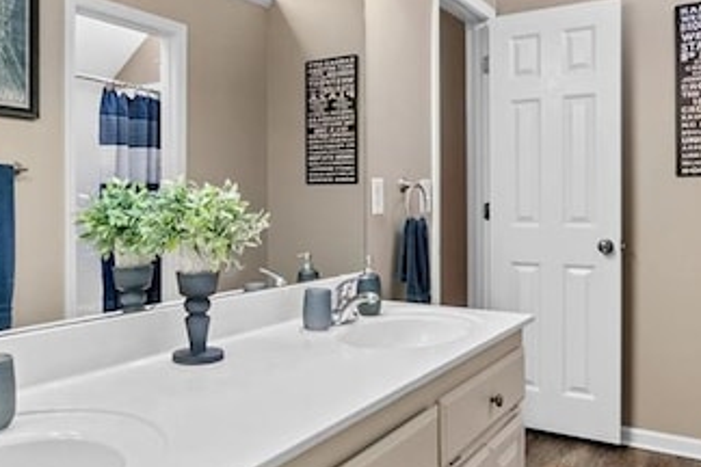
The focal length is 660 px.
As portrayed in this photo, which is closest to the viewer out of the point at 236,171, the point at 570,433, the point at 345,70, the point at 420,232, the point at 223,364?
the point at 223,364

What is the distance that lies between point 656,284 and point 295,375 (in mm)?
2313

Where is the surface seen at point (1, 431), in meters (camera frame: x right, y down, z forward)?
(-0.53, 0.30, 1.01)

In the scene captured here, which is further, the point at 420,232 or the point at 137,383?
the point at 420,232

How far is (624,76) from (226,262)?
236 centimetres

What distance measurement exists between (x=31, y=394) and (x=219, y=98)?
859 millimetres

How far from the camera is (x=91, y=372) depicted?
1358 mm

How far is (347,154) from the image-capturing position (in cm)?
217

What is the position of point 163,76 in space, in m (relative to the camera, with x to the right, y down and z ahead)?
(-0.44, -0.37, 1.55)

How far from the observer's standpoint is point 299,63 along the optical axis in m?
1.95

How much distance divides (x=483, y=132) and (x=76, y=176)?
8.17ft

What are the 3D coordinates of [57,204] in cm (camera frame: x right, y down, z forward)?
(-59, -6, 132)

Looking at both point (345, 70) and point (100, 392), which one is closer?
point (100, 392)

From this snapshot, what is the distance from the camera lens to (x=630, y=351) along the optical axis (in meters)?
3.17

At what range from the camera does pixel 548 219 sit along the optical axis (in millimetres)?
3187

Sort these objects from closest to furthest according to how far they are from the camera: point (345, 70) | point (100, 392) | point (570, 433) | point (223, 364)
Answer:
point (100, 392) < point (223, 364) < point (345, 70) < point (570, 433)

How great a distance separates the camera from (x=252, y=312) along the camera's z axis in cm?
184

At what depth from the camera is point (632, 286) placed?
315 centimetres

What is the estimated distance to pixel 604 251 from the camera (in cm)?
304

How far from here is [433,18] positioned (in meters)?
2.80

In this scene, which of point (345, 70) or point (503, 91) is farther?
point (503, 91)

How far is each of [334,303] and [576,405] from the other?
1.78 meters

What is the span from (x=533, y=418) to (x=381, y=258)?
1414 mm
